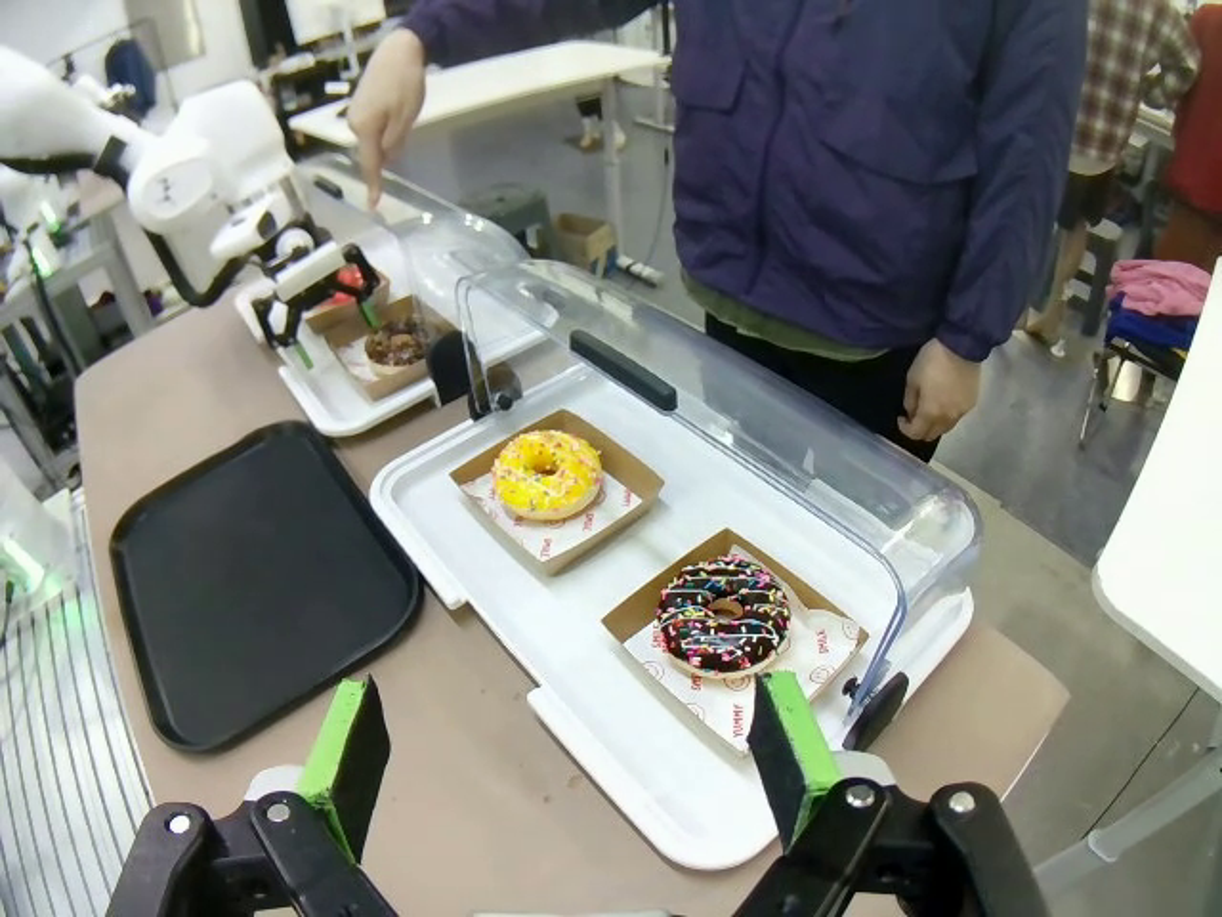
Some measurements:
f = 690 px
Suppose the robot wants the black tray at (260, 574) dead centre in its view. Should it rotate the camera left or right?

left

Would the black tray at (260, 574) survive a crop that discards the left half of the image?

no

